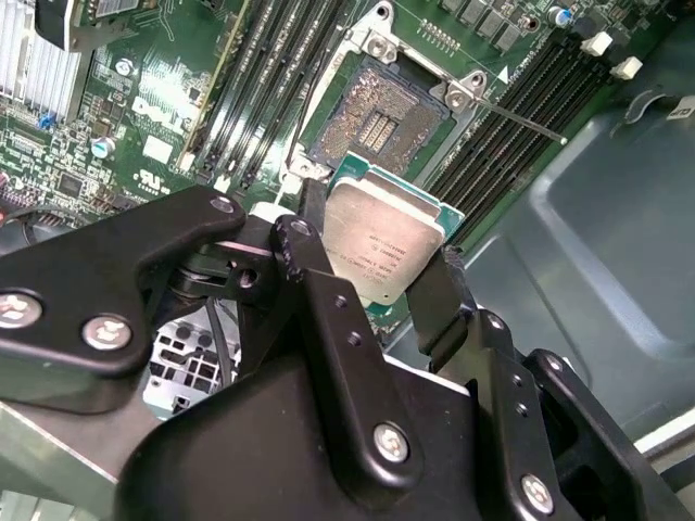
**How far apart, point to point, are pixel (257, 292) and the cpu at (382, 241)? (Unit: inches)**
2.1

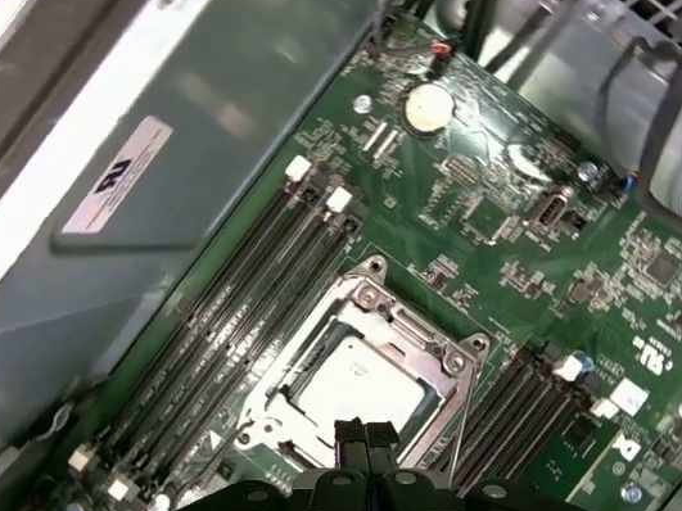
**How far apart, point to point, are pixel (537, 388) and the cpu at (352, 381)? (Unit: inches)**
3.1

